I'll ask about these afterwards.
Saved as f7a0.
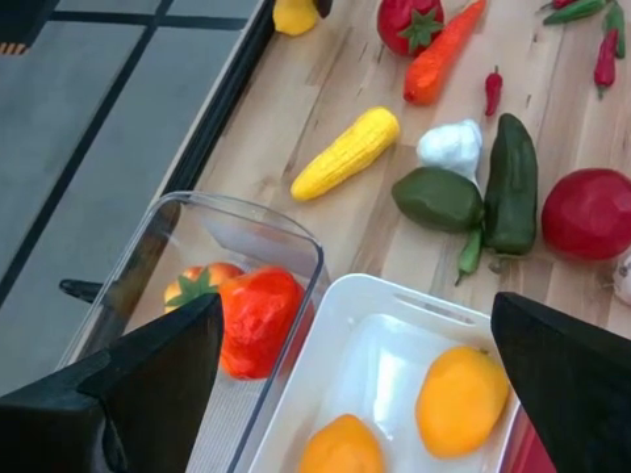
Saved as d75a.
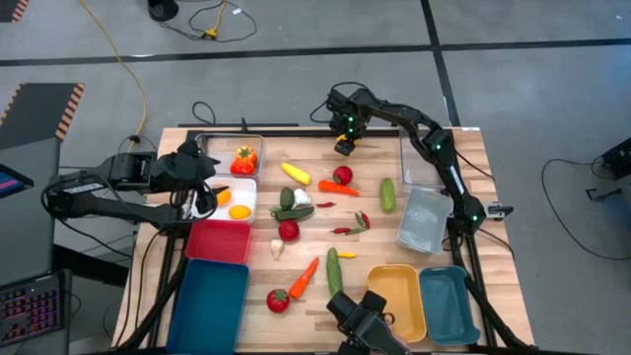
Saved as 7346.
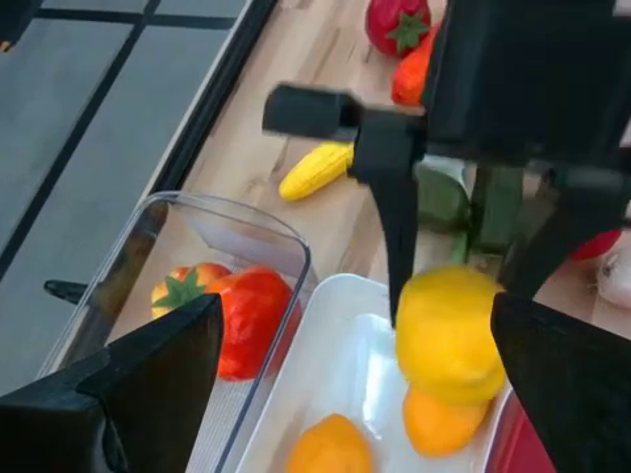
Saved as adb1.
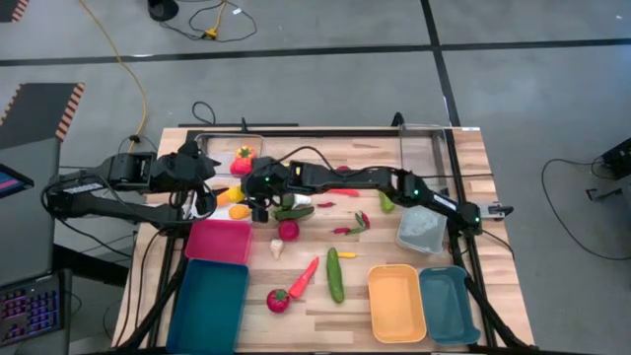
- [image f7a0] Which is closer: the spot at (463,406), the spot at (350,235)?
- The spot at (463,406).
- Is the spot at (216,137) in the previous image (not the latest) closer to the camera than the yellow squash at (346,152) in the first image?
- No.
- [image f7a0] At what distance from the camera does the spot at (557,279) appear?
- 33.3 cm.
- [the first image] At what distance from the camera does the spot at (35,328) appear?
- 149.2 cm.
